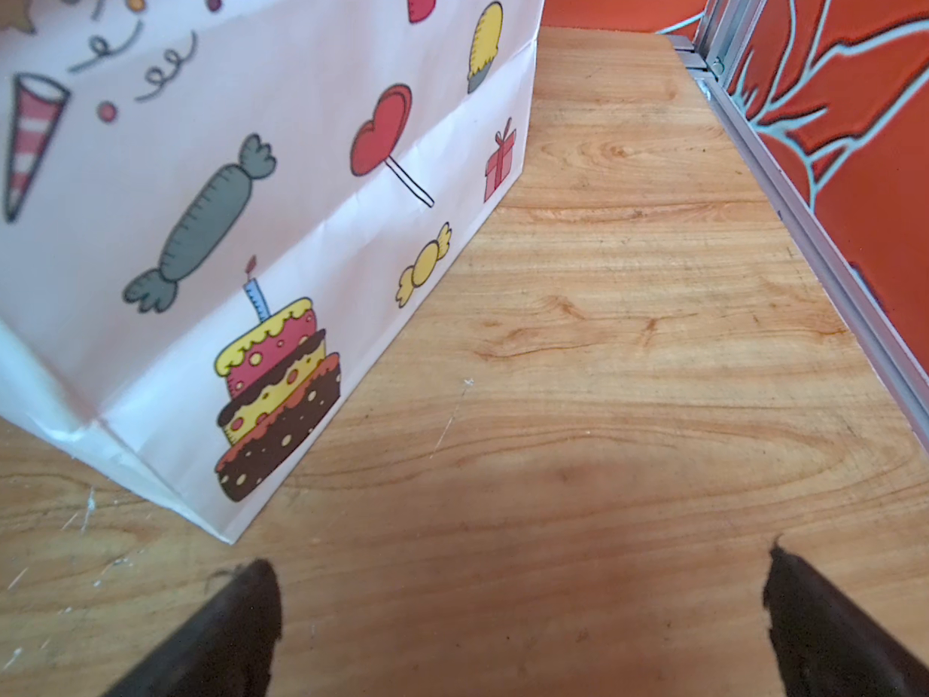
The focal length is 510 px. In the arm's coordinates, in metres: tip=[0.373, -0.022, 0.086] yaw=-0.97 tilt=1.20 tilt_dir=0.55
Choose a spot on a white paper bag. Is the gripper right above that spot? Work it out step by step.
White paper bag: at (216, 147)
Where the gripper would land: (493, 660)
Offset right in the picture ≈ -0.067 m
Offset up in the picture ≈ 0.061 m
Picture right, in the arm's axes = (cos(yaw), sin(yaw)) = (cos(-0.97), sin(-0.97)) = (0.565, -0.825)
Picture up, in the arm's axes = (-sin(yaw), cos(yaw)) = (0.825, 0.565)
Move = offset right * picture right + offset up * picture up = -0.067 * (0.565, -0.825) + 0.061 * (0.825, 0.565) = (0.012, 0.090) m
Goal = tip + move = (0.373, -0.022) + (0.012, 0.090) = (0.385, 0.068) m
Length of the move = sqrt(0.012^2 + 0.090^2) = 0.091 m
Lined up (within 0.02 m)? 0.091 >= 0.02, so no
